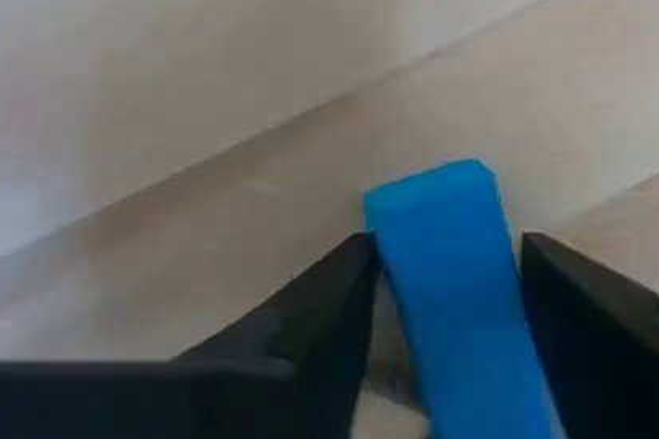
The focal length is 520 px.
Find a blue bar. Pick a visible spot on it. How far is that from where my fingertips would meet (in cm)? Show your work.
Where the fingertips would meet: at (448, 253), depth ≈ 11.0 cm
Blue bar: at (457, 294), depth ≈ 8.8 cm
Forward = object depth - fingertip depth = 8.8 - 11.0 = -2.2 cm
Right of the fingertips ≈ 0.0 cm
Down from the fingertips ≈ 0.3 cm
Distance = √(forward² + right² + down²) = √((-2.2)² + 0.0² + 0.3²) = 2.2 cm
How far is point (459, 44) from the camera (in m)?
0.093
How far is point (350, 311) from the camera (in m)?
0.081
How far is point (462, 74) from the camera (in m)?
0.094
